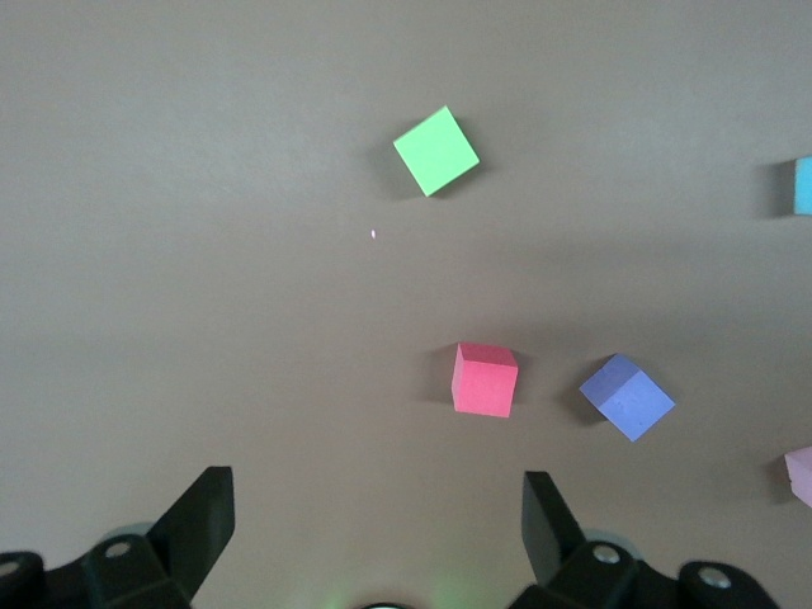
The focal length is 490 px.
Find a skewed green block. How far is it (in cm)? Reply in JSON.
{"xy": [435, 151], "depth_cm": 47.1}
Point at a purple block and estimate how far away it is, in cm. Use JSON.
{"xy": [622, 390], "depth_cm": 52.6}
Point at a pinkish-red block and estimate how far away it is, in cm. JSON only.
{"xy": [486, 368], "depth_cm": 52.3}
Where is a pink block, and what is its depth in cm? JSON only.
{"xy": [793, 457], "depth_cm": 60.3}
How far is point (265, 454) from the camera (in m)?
0.62
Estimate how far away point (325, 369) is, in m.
0.59
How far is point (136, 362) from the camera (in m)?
0.59
